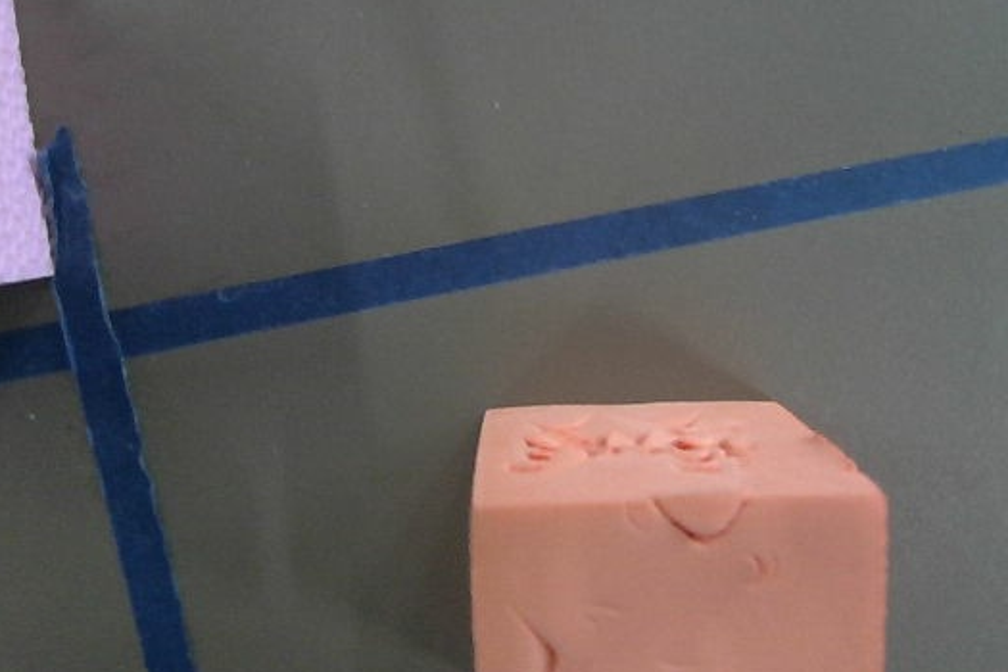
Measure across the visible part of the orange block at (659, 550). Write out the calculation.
Physical span: about 6.1 cm
Opposite edges: (471, 550), (886, 550)
Span in pixels = 886 - 471 = 415 px
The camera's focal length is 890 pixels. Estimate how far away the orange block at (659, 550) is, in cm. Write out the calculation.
Depth = focal length * physical span / span in pixels = 890 * 6.1 / 415 = 13.1 cm
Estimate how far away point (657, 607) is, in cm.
13.0
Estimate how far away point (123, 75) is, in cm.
17.3
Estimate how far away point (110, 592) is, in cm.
17.8
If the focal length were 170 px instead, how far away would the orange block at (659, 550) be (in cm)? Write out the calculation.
Depth = focal length * physical span / span in pixels = 170 * 6.1 / 415 = 2.5 cm
